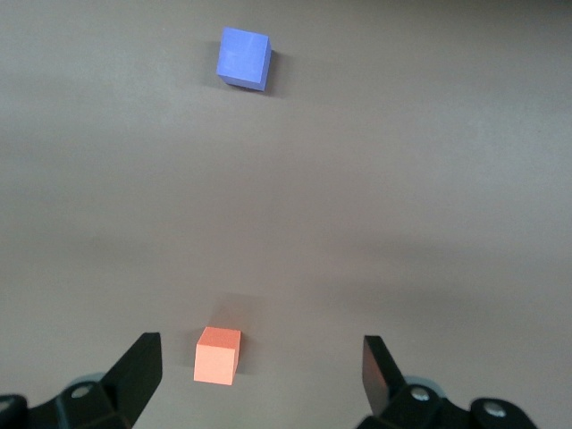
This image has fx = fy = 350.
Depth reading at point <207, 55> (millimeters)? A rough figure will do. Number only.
506
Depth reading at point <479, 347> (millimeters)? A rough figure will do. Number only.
581
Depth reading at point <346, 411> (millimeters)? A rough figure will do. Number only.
607
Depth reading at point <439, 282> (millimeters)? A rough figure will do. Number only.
562
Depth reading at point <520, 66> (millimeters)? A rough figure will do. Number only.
502
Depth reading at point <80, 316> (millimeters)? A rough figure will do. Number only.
583
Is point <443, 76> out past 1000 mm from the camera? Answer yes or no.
no
